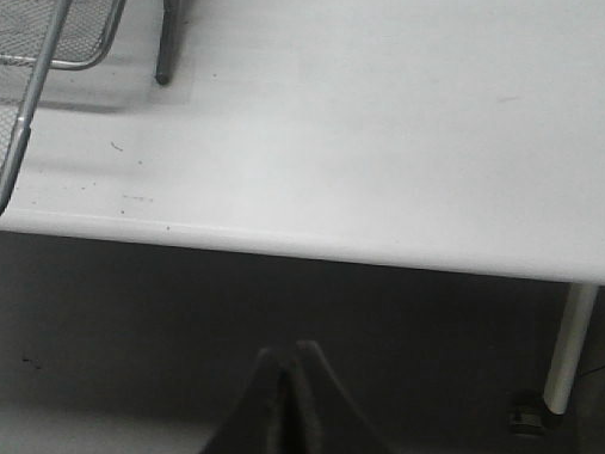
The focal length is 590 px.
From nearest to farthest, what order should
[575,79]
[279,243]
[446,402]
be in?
[279,243]
[575,79]
[446,402]

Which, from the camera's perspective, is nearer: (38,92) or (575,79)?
(38,92)

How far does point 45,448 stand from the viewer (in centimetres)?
101.2

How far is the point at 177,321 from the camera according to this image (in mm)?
1092

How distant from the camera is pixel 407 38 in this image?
0.441 m

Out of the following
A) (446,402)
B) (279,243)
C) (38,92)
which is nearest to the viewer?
(38,92)

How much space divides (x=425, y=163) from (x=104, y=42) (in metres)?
0.221

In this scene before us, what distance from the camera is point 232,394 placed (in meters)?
1.049

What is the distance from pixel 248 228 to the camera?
37.7 cm

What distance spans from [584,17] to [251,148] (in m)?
0.271

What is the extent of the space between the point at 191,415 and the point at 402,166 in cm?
78.5

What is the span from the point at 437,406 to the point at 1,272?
853 mm

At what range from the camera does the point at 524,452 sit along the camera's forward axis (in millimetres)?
998

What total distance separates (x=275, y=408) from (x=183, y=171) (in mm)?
321

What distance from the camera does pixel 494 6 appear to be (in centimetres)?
45.5

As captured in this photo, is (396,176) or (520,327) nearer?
(396,176)

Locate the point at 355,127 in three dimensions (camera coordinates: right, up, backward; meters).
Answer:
(0.036, 0.069, -0.409)

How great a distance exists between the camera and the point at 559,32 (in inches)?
17.53

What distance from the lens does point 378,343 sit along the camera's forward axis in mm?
1075

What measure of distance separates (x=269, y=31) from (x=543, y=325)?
33.58 inches

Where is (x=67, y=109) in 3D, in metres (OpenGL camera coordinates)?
(-0.164, 0.082, -0.408)

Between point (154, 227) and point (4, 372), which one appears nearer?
point (154, 227)

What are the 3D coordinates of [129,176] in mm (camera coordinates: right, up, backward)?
(-115, 34, -389)
